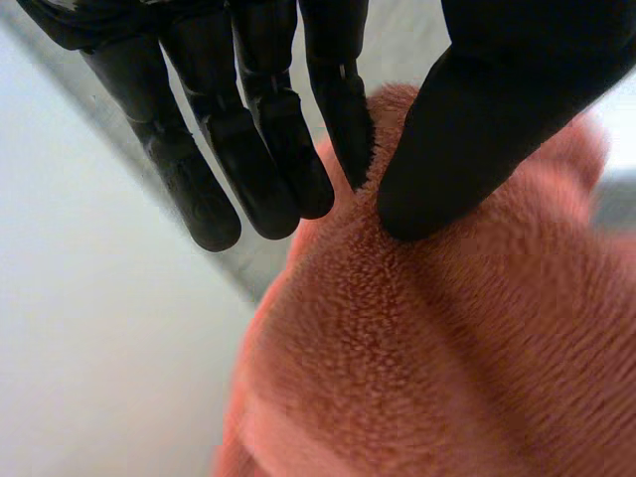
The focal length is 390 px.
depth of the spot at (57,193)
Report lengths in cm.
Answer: Roughly 43.2 cm from the viewpoint.
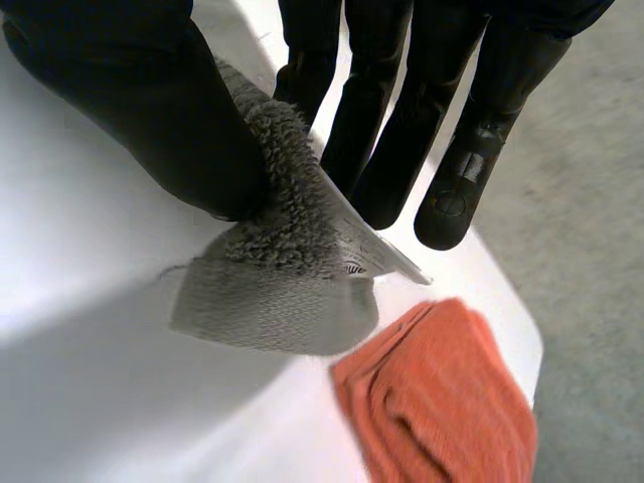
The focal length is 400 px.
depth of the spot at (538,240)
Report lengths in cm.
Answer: Roughly 64.7 cm from the viewpoint.
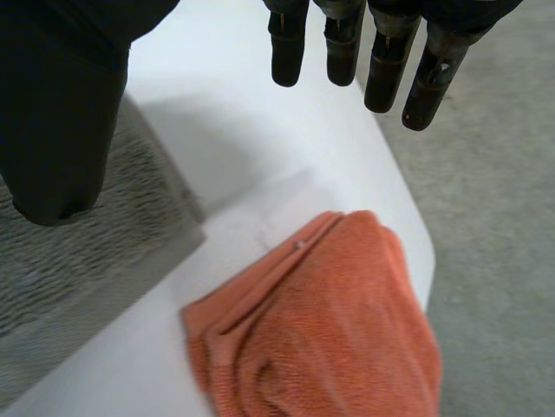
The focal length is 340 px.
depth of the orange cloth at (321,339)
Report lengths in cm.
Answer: Roughly 16.9 cm from the viewpoint.
